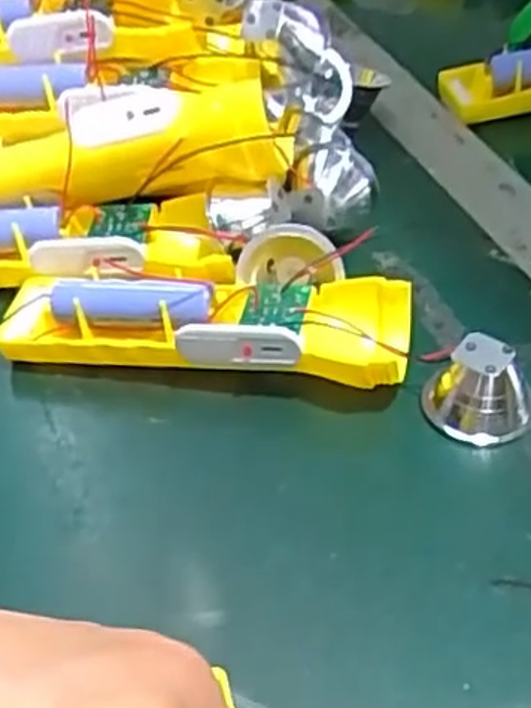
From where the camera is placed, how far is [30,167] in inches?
16.58

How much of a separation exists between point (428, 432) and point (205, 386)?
0.304ft

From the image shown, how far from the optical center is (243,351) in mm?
346

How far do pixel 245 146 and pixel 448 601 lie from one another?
0.203m

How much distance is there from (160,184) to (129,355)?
0.302 ft

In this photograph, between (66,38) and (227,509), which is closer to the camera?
(227,509)

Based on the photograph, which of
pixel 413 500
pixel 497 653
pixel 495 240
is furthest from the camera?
pixel 495 240

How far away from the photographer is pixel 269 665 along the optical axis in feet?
0.878

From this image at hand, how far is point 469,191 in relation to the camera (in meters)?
0.464

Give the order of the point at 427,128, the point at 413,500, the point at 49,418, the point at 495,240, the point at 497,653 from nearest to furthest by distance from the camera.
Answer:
the point at 497,653
the point at 413,500
the point at 49,418
the point at 495,240
the point at 427,128

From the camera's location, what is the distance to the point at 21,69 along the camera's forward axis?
1.458 ft

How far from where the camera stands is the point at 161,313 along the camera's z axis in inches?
14.26

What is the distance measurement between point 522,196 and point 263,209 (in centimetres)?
14.7

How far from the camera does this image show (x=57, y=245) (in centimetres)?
39.6

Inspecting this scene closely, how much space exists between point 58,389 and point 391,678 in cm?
18.8

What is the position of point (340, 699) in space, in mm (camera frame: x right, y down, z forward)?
(23, 106, 258)

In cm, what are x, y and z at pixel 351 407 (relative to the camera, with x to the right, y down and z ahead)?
(3.5, 2.2, 35.4)

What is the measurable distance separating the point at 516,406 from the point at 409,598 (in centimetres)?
9.3

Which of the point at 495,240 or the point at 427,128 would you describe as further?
the point at 427,128

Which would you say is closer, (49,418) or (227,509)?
(227,509)

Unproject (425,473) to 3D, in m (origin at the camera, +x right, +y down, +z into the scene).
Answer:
(0.060, 0.045, 0.324)

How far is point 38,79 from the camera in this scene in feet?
1.451

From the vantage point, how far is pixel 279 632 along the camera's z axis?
27.8 cm
